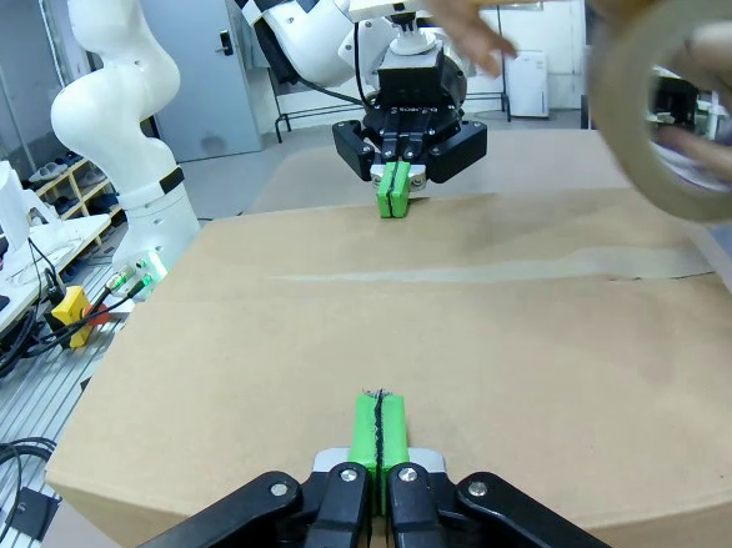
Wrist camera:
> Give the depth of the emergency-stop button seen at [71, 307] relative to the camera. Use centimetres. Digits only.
63.3
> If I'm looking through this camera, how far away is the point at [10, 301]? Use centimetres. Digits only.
71.3
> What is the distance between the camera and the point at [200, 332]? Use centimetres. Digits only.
22.7
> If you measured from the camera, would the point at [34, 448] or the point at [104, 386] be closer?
point at [104, 386]
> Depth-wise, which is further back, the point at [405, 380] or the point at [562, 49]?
point at [562, 49]
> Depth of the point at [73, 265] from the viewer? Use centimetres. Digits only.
91.4
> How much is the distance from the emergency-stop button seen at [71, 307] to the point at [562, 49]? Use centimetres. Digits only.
421.7
